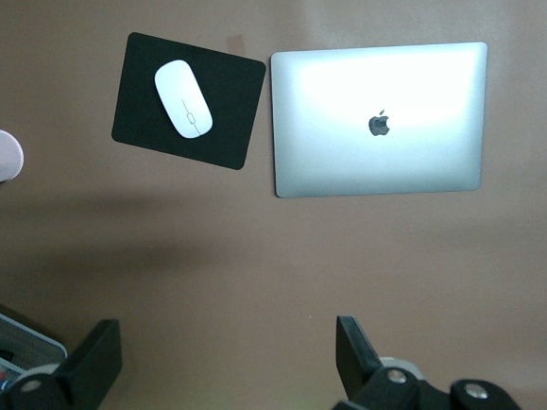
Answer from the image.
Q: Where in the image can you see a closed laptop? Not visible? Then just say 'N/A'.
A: <380, 119>
